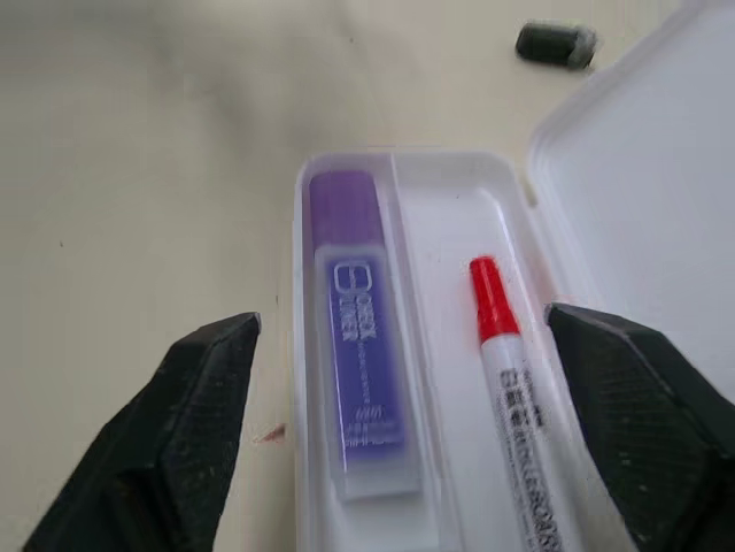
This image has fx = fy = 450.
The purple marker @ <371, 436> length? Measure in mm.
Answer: 116 millimeters.
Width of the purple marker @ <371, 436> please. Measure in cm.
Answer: 2.7 centimeters.
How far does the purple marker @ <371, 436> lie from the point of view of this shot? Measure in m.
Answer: 0.131 meters.
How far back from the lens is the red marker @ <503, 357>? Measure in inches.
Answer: 5.9 inches.
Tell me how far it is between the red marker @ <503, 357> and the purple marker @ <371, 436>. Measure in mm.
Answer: 52 millimeters.
